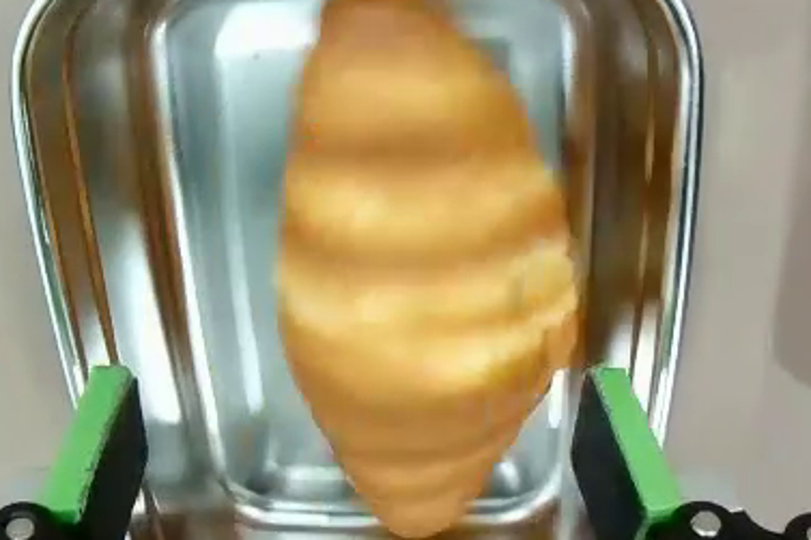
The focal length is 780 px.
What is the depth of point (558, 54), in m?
0.179
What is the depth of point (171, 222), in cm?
19.7
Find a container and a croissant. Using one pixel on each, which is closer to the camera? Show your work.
Container: at (162, 50), depth ≈ 18.4 cm
Croissant: at (429, 308), depth ≈ 14.5 cm
Depths: 14.5 < 18.4
Closer to the camera: croissant
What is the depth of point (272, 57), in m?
0.186
